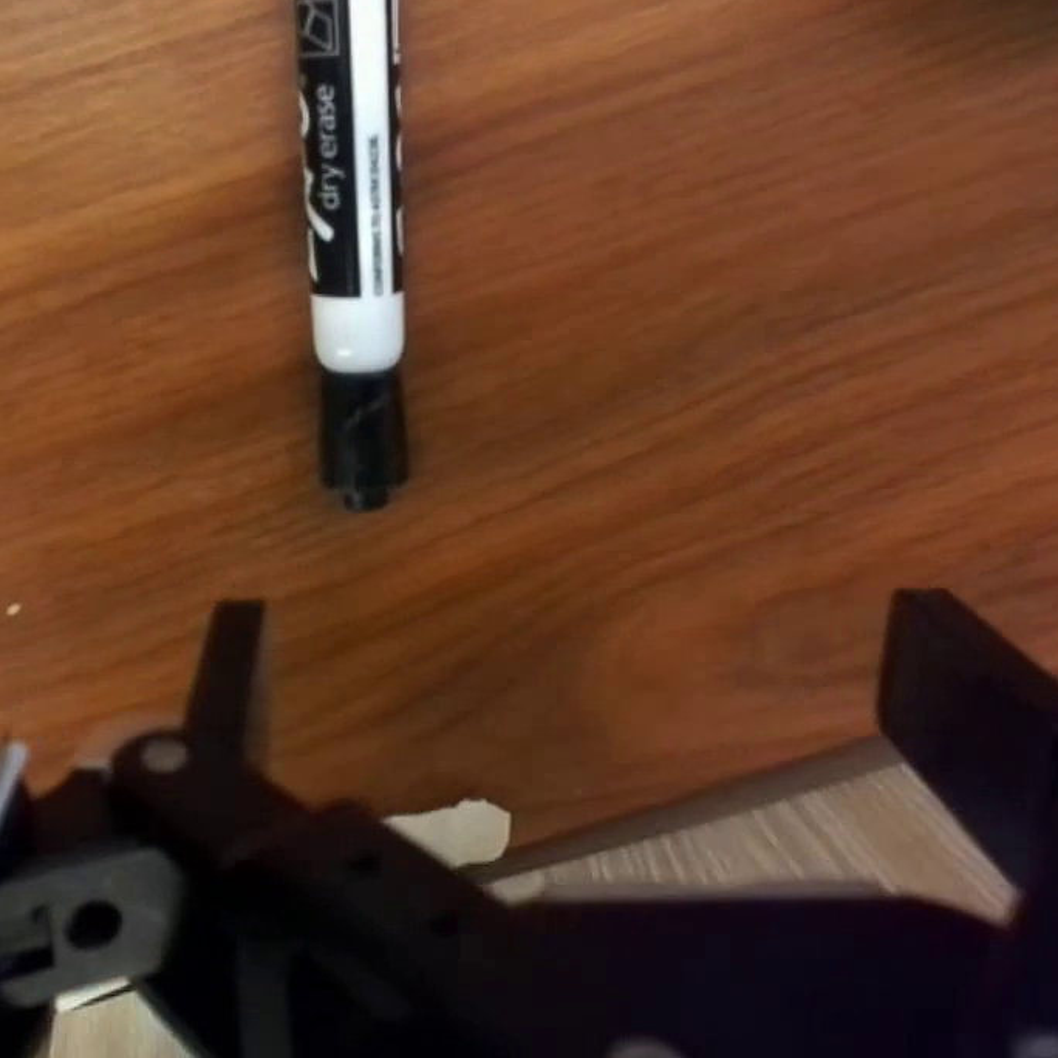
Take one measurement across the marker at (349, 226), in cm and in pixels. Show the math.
Real size ≈ 1.7 cm
Edges: (307, 228), (403, 225)
Apparent size = √((403 − 307)² + (228 − 225)²) = 96 px
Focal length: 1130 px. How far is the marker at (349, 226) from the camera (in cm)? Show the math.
Depth = focal length × real size / apparent size = 1130 × 1.7 / 96 = 20.0 cm
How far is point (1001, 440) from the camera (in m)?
0.229
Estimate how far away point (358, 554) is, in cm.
23.2
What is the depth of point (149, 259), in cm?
21.0
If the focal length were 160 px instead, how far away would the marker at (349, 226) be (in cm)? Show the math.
Depth = focal length × real size / apparent size = 160 × 1.7 / 96 = 2.8 cm
